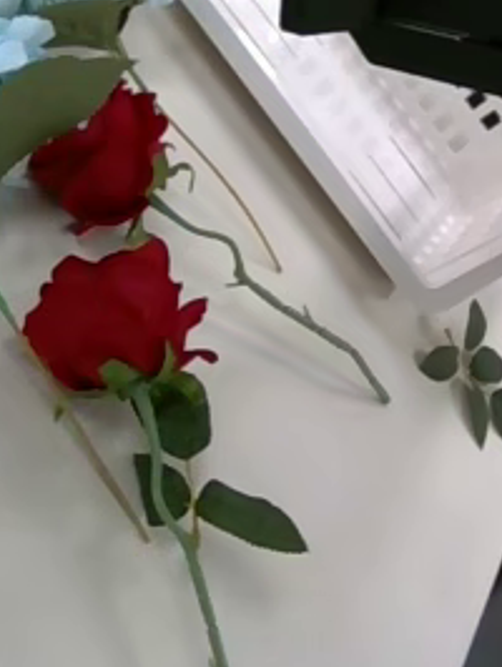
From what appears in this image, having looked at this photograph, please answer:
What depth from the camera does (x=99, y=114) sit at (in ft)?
1.754

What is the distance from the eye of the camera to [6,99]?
1.481 feet

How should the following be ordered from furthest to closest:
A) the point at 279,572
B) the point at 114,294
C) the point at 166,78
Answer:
the point at 166,78 → the point at 279,572 → the point at 114,294

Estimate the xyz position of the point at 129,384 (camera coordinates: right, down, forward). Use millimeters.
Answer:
(-57, 23, 479)

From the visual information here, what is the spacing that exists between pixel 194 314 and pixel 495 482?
365 millimetres

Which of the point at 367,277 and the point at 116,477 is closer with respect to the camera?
the point at 116,477

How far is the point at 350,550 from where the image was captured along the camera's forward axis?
608 millimetres

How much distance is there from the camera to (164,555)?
50.8cm

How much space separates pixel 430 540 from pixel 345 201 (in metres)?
0.251

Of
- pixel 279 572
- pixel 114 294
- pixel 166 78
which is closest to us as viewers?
pixel 114 294

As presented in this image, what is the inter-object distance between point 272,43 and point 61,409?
0.436 metres

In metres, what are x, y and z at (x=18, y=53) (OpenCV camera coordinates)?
(-0.105, -0.128, 0.447)

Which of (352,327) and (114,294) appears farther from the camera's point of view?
(352,327)

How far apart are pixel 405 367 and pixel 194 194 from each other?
21.3 centimetres

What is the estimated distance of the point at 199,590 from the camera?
48.0 centimetres

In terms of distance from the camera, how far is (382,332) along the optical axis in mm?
744

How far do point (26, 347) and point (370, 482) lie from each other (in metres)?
0.258

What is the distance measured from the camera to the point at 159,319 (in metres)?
0.478

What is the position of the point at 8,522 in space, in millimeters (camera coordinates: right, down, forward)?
(-106, 83, 455)

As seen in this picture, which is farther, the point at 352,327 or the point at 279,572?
the point at 352,327

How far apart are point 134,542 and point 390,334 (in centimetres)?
31.6

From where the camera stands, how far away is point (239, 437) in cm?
58.4

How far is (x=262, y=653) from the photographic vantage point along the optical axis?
0.523 m
